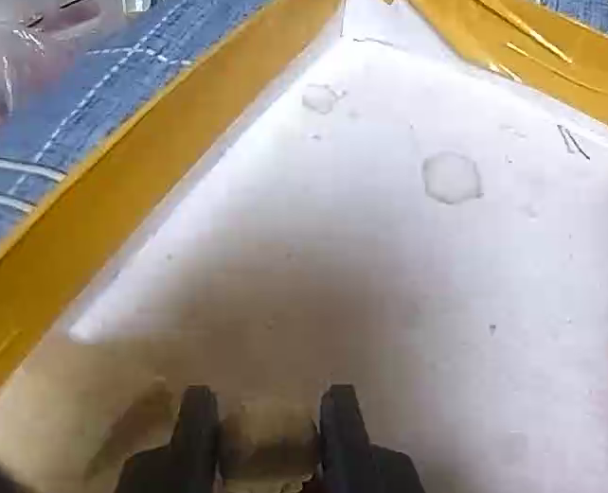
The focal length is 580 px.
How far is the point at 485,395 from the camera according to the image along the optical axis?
147 mm

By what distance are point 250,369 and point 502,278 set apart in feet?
0.261

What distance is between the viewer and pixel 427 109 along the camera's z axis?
0.678 feet

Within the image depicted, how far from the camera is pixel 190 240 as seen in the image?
0.167 m

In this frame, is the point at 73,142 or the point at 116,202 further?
the point at 73,142

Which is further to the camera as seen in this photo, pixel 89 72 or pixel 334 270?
pixel 89 72

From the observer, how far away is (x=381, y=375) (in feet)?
0.488

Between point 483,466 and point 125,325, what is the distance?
10.1 cm

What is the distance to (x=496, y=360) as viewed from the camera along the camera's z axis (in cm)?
15.3

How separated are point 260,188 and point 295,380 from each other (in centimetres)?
6.4

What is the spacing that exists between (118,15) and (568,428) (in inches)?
23.45

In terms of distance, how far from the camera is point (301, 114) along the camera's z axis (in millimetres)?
201

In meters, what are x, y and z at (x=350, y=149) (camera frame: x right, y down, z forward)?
(0.016, -0.032, 0.193)

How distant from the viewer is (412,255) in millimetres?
171

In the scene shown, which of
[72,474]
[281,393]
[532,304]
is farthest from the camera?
[532,304]

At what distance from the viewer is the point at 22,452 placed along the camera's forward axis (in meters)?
0.122

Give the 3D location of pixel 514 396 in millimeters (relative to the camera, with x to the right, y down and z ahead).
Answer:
(57, 40, 147)

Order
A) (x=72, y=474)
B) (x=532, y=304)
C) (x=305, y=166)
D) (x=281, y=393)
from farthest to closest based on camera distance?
(x=305, y=166), (x=532, y=304), (x=281, y=393), (x=72, y=474)

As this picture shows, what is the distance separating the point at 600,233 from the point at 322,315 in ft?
0.335

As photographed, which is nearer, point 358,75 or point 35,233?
point 35,233

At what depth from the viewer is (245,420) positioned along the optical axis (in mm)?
107

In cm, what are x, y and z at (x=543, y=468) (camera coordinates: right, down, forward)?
(6.3, 5.8, 13.6)

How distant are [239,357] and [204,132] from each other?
68 millimetres
